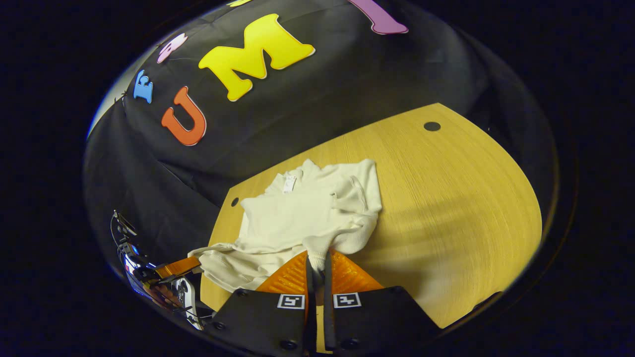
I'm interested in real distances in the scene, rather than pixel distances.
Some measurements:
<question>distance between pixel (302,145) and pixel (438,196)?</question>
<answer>21.0 in.</answer>
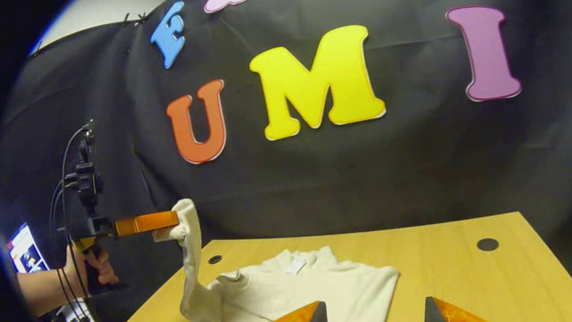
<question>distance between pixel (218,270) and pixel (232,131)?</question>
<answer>20.3 in.</answer>
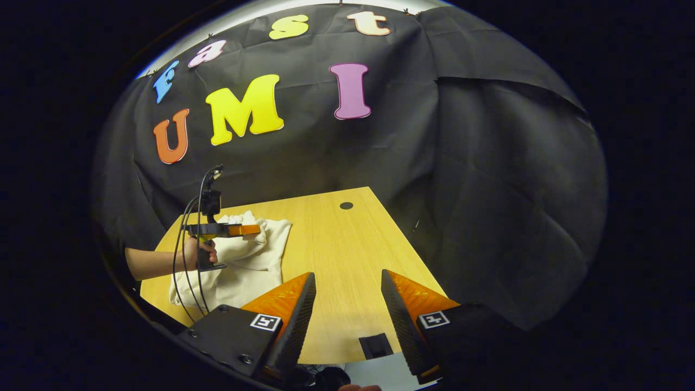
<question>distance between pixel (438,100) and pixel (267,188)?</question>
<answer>38.0 in.</answer>
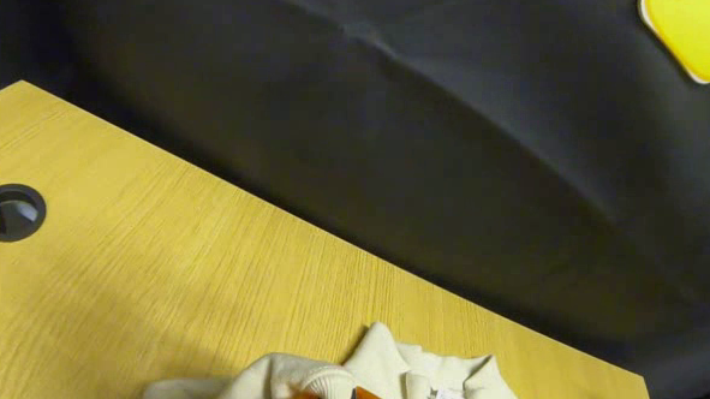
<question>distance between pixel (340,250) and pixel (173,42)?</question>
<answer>9.7 in.</answer>
